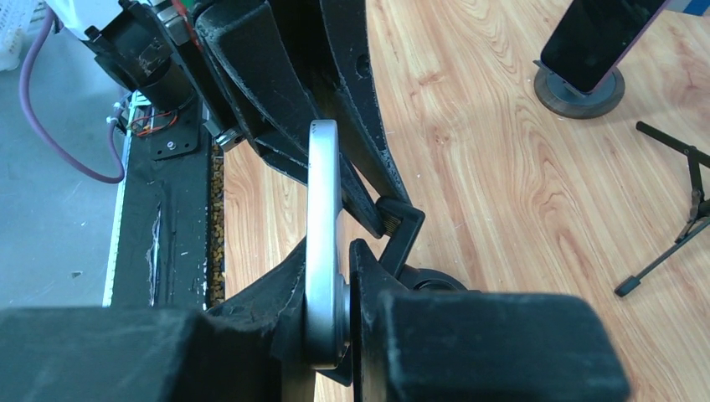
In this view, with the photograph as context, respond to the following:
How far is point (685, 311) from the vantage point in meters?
0.312

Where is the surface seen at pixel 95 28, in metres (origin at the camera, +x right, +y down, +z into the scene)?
(-0.266, -0.176, 0.369)

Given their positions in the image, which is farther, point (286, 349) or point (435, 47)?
point (435, 47)

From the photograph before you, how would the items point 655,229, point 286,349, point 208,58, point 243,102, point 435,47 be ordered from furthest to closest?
point 435,47
point 655,229
point 243,102
point 208,58
point 286,349

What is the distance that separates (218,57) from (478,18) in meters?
0.482

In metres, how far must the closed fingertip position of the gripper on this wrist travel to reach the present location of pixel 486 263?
0.257

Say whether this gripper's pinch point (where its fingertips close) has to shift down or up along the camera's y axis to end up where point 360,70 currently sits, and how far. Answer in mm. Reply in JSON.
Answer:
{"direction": "up", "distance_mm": 70}

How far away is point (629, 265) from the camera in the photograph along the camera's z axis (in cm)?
33.4

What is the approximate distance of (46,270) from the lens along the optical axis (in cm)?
44.7

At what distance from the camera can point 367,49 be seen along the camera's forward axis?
0.144 m

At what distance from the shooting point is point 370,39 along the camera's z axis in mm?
508

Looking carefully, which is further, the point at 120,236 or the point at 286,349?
the point at 120,236

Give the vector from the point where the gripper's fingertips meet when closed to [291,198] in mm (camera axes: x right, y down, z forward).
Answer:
(-65, -18, 279)

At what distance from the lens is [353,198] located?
16.4cm

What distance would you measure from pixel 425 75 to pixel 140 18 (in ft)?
1.118

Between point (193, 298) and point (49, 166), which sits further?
point (49, 166)

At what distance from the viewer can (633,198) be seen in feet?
1.173

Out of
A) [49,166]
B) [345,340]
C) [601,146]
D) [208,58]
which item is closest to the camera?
[345,340]

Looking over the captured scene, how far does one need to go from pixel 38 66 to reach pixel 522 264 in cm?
81.9

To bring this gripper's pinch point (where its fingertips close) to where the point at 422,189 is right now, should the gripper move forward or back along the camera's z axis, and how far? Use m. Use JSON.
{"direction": "forward", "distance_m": 0.254}

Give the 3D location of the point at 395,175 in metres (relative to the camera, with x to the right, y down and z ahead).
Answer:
(0.021, -0.011, 0.171)

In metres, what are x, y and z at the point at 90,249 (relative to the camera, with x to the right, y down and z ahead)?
(-0.328, 0.063, 0.448)

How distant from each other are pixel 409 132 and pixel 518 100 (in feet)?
0.443

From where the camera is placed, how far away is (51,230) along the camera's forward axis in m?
0.471

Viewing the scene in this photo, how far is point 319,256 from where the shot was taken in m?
0.088

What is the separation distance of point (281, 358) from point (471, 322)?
4.1cm

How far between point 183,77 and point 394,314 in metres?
0.544
